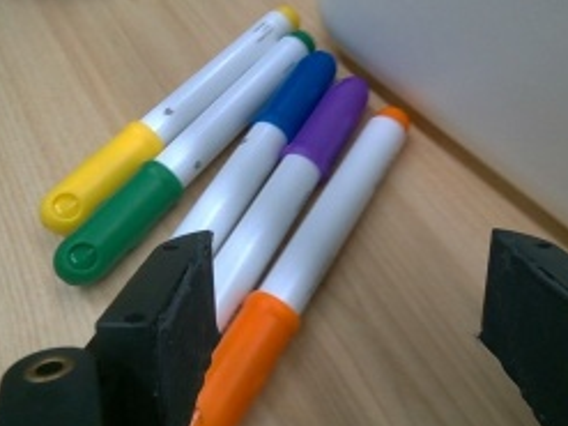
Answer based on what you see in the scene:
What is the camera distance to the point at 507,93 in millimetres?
147

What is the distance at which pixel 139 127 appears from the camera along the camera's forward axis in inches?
7.05

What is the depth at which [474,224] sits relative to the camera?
16.9 cm

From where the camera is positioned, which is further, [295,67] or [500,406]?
[295,67]

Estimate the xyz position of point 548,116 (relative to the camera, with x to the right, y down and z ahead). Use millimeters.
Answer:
(75, -27, 139)

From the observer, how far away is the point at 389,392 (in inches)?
5.50

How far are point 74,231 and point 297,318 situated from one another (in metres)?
0.07

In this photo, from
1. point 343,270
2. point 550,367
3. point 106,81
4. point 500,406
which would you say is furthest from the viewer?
point 106,81

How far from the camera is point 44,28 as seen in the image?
0.790ft

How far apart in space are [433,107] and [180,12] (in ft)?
0.45

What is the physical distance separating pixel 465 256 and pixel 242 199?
0.08m

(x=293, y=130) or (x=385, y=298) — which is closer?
(x=385, y=298)

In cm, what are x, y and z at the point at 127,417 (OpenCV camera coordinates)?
(-2.2, 2.9, 7.0)

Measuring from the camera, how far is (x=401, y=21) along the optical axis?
0.17 metres

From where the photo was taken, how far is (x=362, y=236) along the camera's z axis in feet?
0.55

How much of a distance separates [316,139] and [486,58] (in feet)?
0.19

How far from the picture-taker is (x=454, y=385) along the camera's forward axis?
140mm

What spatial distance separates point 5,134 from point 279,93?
0.11 metres

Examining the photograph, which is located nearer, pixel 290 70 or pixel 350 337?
pixel 350 337

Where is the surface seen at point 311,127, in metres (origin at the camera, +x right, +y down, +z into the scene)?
(0.010, -0.030, 0.177)

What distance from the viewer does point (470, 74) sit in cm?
15.5

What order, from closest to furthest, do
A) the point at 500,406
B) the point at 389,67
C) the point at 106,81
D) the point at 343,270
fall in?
1. the point at 500,406
2. the point at 343,270
3. the point at 389,67
4. the point at 106,81

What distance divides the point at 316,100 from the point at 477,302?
93 millimetres
